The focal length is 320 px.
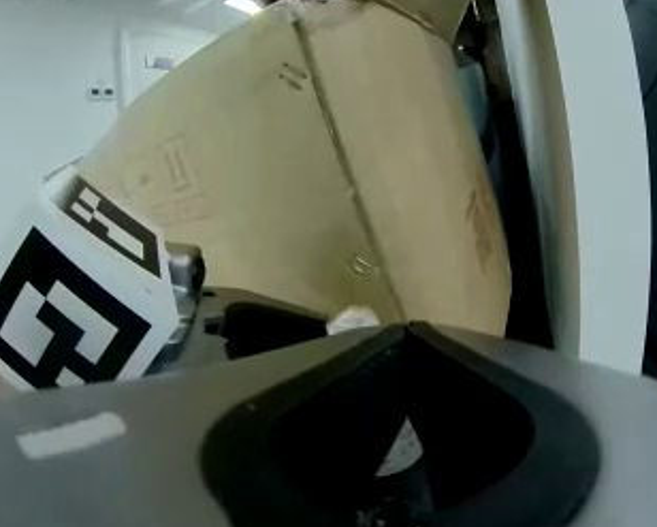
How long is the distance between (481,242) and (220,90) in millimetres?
291

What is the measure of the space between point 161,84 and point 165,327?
0.658ft

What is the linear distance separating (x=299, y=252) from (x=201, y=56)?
149mm

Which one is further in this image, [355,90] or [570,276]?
[570,276]

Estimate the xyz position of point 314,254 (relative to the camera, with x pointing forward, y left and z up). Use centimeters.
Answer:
(22.4, 0.9, 0.6)

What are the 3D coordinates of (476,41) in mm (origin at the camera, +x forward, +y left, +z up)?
(1576, -922, 1401)

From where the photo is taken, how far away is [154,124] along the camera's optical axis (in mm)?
246

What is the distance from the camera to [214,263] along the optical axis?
0.957ft

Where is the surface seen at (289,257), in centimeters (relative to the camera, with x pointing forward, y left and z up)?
(23.7, 2.8, 0.4)

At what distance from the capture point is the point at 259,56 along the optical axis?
163mm

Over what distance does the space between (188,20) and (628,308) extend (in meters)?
3.659

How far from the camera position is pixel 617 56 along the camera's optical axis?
205 millimetres

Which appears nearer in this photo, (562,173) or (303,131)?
(303,131)

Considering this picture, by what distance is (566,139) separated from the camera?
0.296 meters

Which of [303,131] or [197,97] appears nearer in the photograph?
[303,131]

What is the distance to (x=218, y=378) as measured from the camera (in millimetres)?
79

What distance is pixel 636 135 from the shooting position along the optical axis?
0.232m

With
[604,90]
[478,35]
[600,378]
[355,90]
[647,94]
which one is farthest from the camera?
[478,35]

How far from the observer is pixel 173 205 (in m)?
0.283

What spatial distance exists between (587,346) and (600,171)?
10.03 inches

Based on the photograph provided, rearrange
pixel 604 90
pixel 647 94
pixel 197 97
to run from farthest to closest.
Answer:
pixel 647 94 > pixel 604 90 > pixel 197 97

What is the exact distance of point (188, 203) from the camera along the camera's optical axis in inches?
10.54

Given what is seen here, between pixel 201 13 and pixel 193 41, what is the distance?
0.339 meters
